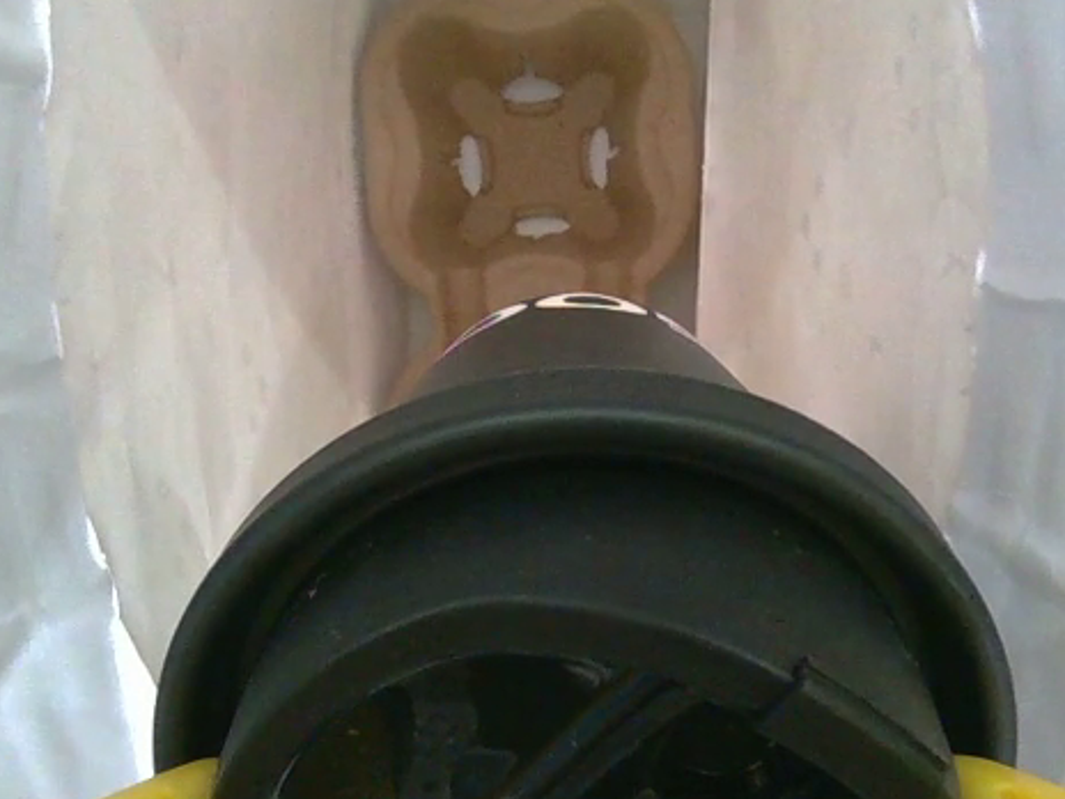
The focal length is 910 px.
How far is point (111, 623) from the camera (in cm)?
14.2
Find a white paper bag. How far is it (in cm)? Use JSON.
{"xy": [161, 324], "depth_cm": 16.8}
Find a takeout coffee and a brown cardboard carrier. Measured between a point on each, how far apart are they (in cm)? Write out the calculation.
Takeout coffee: at (597, 623), depth ~ 6.4 cm
Brown cardboard carrier: at (529, 141), depth ~ 33.1 cm
Offset in the image plane ~ 13.7 cm
Depth offset = 33.1 - 6.4 = 26.7 cm
Total distance = sqrt(offset in the image plane**2 + depth offset**2) = sqrt(13.7**2 + 26.7**2) = 30.0 cm
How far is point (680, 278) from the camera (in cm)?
30.3
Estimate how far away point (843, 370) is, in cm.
18.9
